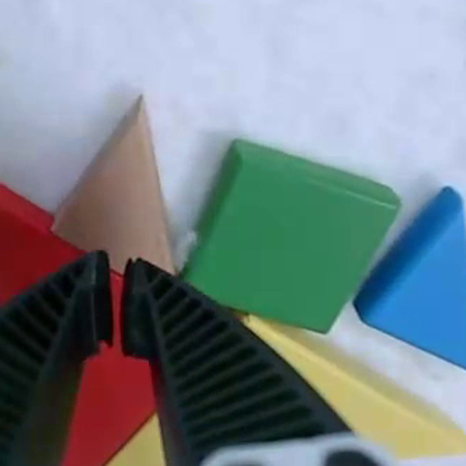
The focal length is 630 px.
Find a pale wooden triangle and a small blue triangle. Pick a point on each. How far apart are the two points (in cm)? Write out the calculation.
Pale wooden triangle: pixel (120, 190), depth: about 13.1 cm
Small blue triangle: pixel (427, 288), depth: about 13.6 cm
Gap in the image plane: about 6.9 cm
Depth gap = 13.6 - 13.1 = 0.5 cm
Total distance = sqrt(gap in the image plane^2 + depth gap^2) = sqrt(6.9^2 + 0.5^2) = 6.9 cm
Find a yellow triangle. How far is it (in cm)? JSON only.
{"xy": [378, 418], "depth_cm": 15.2}
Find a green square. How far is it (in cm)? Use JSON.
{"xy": [287, 230], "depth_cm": 13.0}
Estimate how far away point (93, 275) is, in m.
0.117
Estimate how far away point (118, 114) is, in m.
0.134
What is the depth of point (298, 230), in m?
0.130
